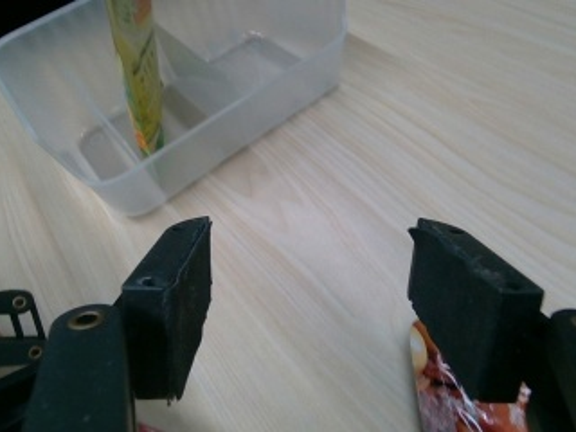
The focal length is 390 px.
What's the distance from my viewpoint to the surface at (38, 254)? A rough figure will do. 27 centimetres.
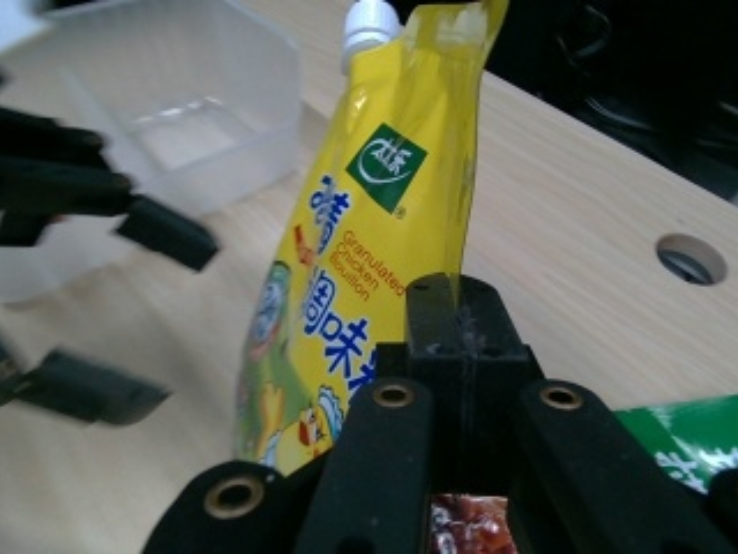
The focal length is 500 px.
What's the distance from my viewpoint to the surface at (639, 162)? A rough figure will do. 41 centimetres.
